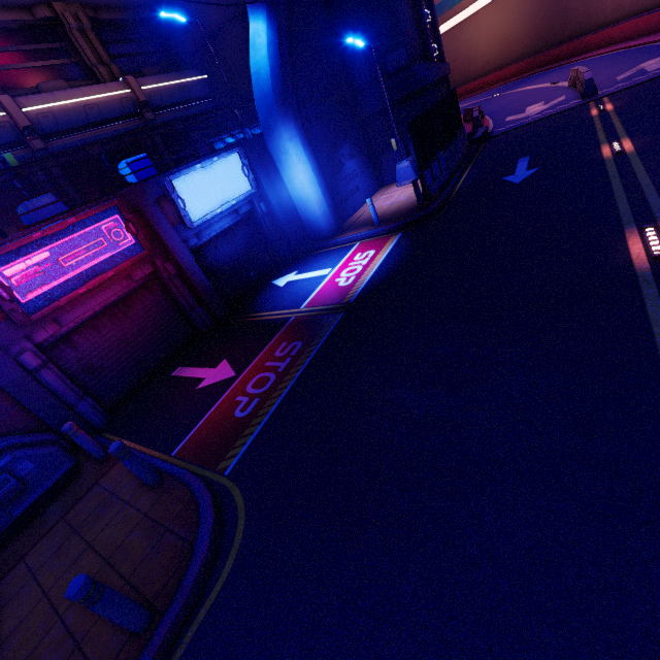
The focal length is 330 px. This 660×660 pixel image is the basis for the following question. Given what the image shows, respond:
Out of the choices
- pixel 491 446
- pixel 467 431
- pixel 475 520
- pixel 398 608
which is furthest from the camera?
pixel 467 431

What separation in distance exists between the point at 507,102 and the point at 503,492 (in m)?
31.4

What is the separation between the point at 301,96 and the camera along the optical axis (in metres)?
13.2

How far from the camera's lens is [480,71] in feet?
135

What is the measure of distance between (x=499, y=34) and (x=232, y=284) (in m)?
45.3

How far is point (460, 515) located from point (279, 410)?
3.68 m

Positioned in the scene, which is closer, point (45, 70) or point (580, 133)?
point (580, 133)

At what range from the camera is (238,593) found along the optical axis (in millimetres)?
3896

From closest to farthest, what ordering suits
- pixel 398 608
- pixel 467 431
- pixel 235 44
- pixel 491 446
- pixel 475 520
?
pixel 398 608 < pixel 475 520 < pixel 491 446 < pixel 467 431 < pixel 235 44

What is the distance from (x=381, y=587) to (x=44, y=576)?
17.7 feet

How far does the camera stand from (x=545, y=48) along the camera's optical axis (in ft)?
109

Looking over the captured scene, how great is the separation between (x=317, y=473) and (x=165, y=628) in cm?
236

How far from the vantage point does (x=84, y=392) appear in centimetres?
908

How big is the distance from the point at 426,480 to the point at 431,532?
0.61 meters

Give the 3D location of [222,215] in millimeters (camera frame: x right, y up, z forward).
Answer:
(-3954, 4219, 12109)

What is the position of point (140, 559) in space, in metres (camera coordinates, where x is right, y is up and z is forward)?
(-2.66, -3.22, 4.63)

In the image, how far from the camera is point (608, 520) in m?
3.05

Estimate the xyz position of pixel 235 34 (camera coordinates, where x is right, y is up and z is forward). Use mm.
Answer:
(-4519, 14150, 15805)

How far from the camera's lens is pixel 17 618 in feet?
15.4

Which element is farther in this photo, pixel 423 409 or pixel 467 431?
pixel 423 409

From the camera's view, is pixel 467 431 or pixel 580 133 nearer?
pixel 467 431

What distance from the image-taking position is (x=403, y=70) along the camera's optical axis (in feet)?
49.0

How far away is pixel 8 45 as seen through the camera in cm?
1227
